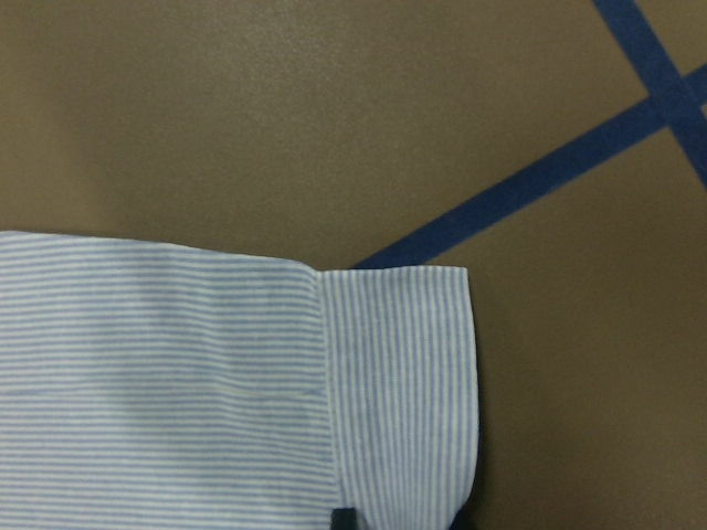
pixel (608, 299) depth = 0.148 m.
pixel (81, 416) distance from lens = 0.166 m.
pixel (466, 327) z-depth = 0.150 m.
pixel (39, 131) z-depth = 0.170 m.
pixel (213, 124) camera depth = 0.162 m.
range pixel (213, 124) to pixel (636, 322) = 0.141 m.
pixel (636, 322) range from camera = 0.147 m.
